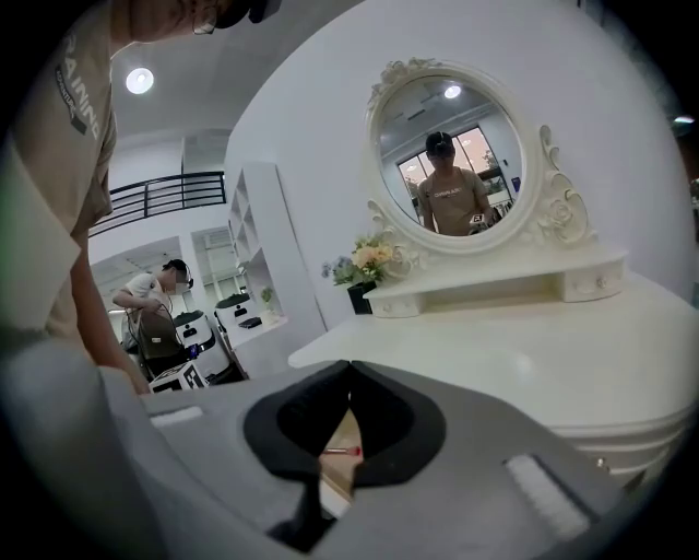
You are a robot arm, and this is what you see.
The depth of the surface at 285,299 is 1.031 m.
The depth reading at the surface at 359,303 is 0.670 m.
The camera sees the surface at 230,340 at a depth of 0.921 m.
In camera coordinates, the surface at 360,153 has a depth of 0.584 m.
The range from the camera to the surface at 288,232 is 1.112 m.
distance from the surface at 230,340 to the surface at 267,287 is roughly 0.701 m
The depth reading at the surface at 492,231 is 0.369 m.
